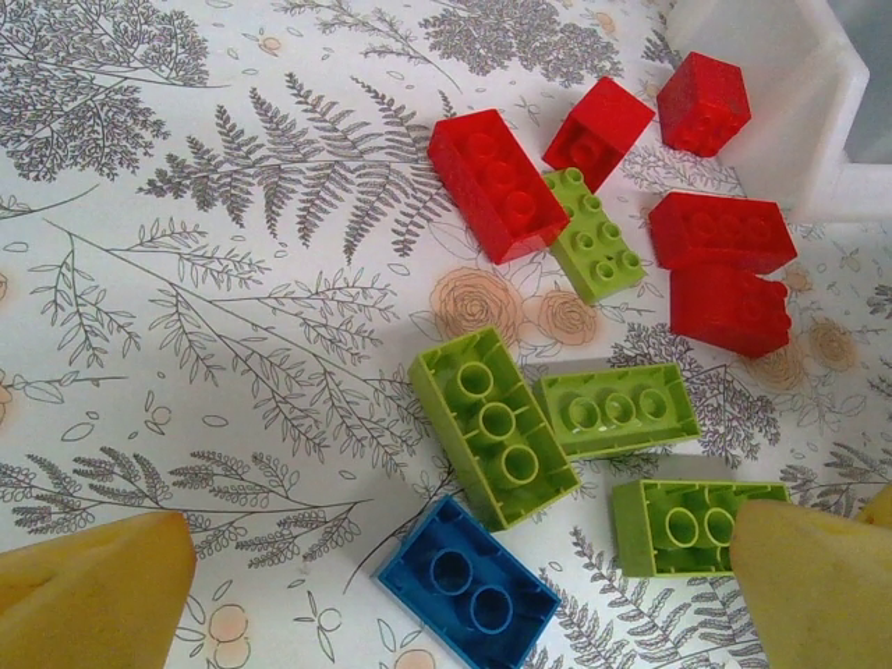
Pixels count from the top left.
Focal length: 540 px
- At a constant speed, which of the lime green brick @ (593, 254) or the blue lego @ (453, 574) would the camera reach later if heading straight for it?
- the lime green brick
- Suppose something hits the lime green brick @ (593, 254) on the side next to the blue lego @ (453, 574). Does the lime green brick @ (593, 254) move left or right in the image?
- right
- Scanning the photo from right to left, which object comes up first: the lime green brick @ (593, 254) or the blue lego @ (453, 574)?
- the lime green brick
